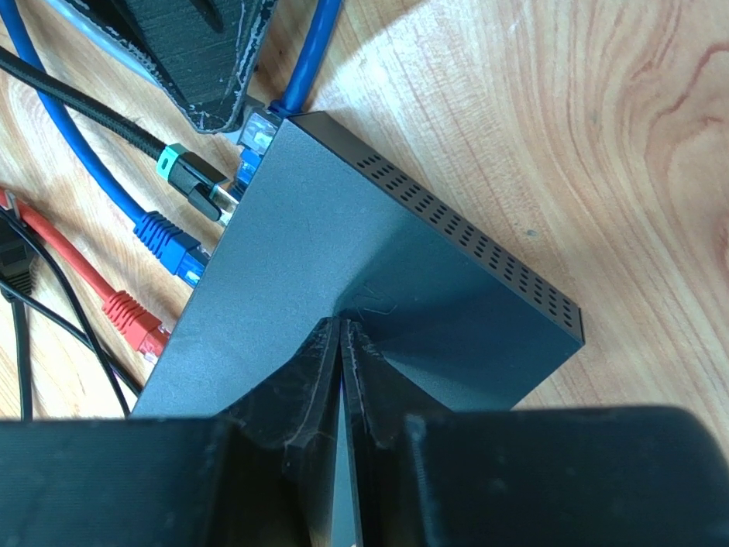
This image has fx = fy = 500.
So how far away from us is the surface at 548,60 in this picture? No need to be exact.
Approx. 132mm
Estimate the camera's range to the surface at 514,215. No need to be exact.
Approx. 148mm
Could you estimate how far the surface at 30,338 is from the camera? No need to be exact.
Approx. 245mm
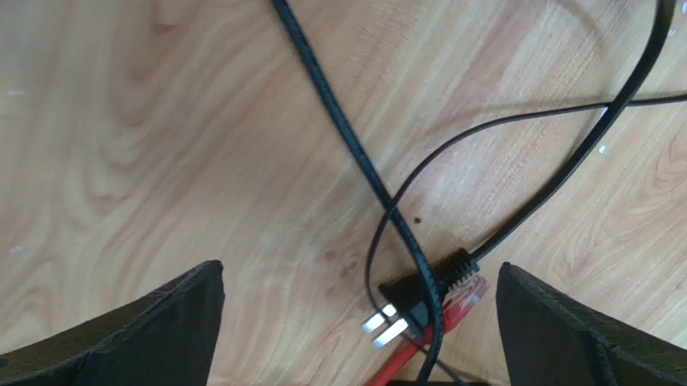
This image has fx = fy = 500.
So how far away from us is the surface at 174,175 in this picture? No need to be exact.
Approx. 198mm
Estimate the camera's range to the surface at 201,275. No need to be exact.
Approx. 130mm
Could you estimate how far the surface at 645,323 is from the camera? No need to be exact.
Approx. 247mm
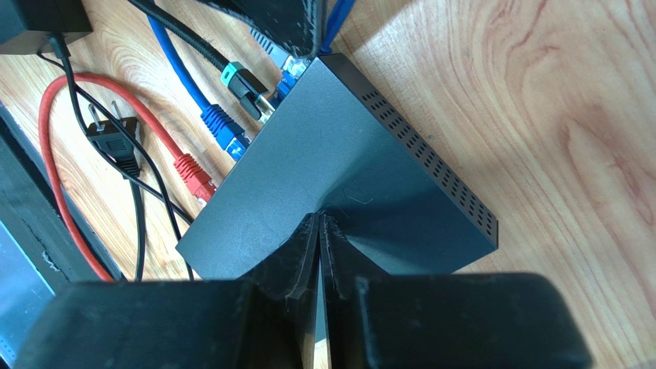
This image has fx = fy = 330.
So how far away from us is the surface at 431,328 in this picture? No need to be exact.
Approx. 31mm
Estimate the camera's range to the surface at 117,37. No need to be exact.
Approx. 201mm
Could you estimate how far the surface at 374,169 is from the camera? No need to be exact.
Approx. 130mm
